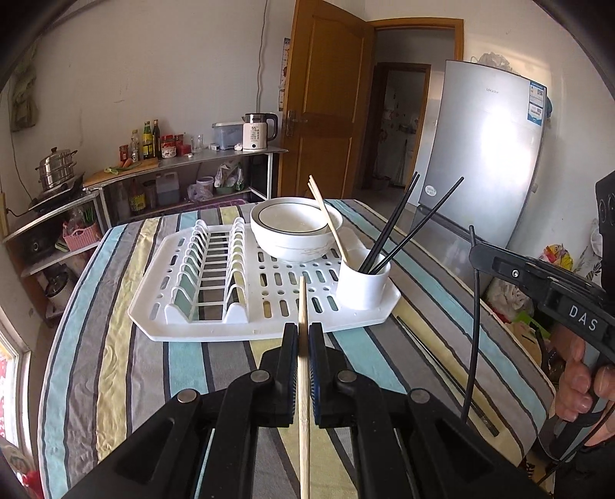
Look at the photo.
Find a fridge. Give the pixel, then the depth in cm. If it isn't there, say "can't see it".
x=487, y=154, 65 centimetres
Point to a black chopstick. If it isn't there, say "can't see it".
x=422, y=345
which is nearer, the spot at pixel x=309, y=170 or the striped tablecloth at pixel x=115, y=345
If it isn't there, say "can't see it".
The striped tablecloth at pixel x=115, y=345.
how far away is the spot at pixel x=475, y=205 from the camera in this shot
No need to be exact.
78 centimetres.
What distance is the spot at pixel x=476, y=232 from the camera at? No need to be exact.
81 centimetres.
Is distance camera to the white utensil cup smaller than 53 centimetres? If it isn't there, say "can't see it".
Yes.
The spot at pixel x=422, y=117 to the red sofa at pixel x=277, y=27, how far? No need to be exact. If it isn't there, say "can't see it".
can't see it
